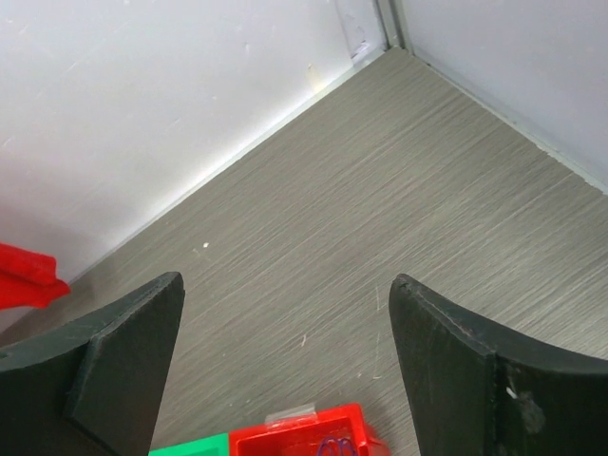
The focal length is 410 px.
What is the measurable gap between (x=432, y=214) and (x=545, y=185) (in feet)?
0.37

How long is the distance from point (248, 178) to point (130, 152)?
171mm

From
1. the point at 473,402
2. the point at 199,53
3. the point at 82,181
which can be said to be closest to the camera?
the point at 473,402

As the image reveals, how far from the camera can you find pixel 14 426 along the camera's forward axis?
5.9cm

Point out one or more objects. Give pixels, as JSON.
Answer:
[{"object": "clear label pocket", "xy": [294, 416]}]

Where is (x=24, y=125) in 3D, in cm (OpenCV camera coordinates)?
(-34.5, -12.6, 49.3)

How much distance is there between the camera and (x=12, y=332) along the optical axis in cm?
65.3

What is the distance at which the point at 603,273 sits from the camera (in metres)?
0.37

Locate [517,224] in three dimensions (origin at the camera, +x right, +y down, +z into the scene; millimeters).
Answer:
(215, -3, 419)

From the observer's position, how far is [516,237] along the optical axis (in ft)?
1.36

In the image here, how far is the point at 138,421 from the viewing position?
105mm

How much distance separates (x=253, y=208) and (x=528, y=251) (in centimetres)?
33.8

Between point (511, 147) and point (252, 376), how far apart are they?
0.39 metres

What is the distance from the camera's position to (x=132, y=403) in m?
0.10

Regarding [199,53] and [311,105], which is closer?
[199,53]

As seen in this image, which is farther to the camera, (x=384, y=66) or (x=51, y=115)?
(x=384, y=66)

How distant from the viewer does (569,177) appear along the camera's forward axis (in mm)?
421

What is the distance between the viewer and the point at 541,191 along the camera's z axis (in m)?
0.43
